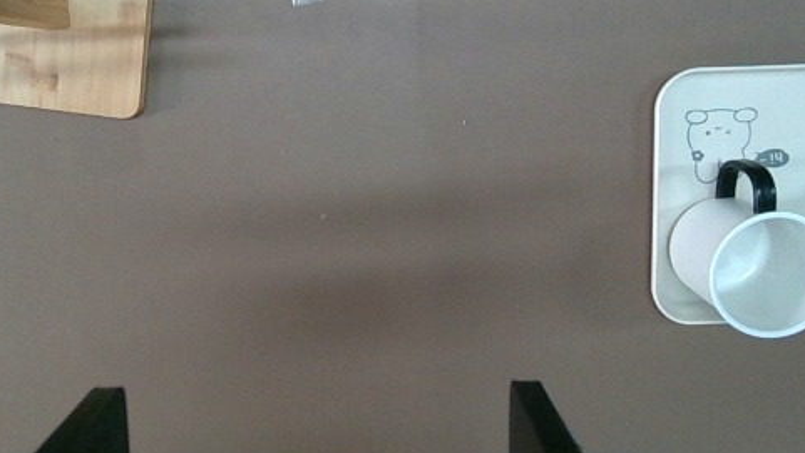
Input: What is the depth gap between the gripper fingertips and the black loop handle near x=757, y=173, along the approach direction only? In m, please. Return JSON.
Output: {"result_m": 0.320}
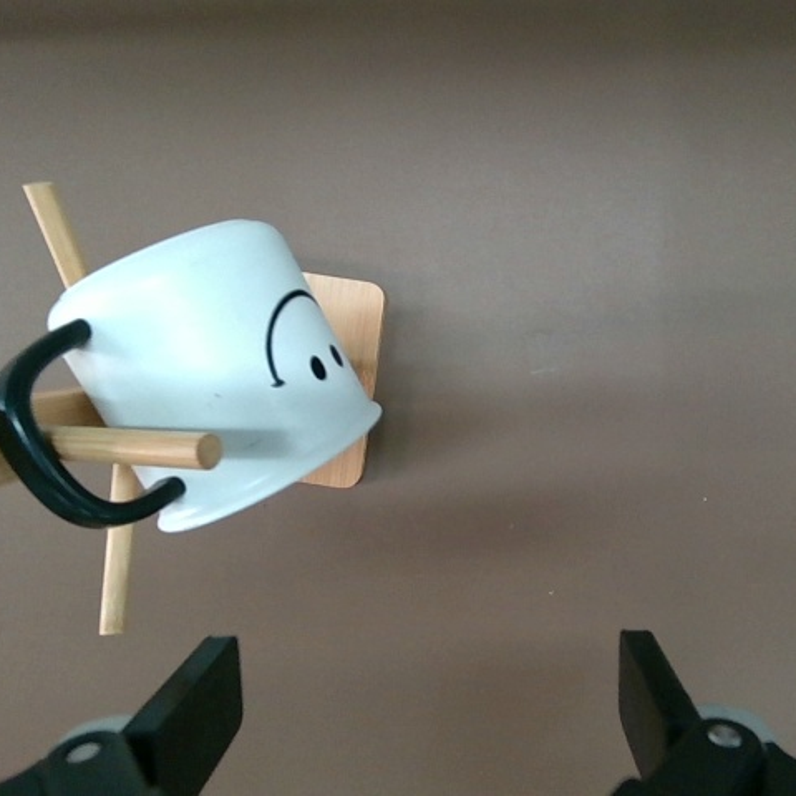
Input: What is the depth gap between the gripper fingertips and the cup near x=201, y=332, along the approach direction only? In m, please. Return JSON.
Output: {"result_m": 0.056}
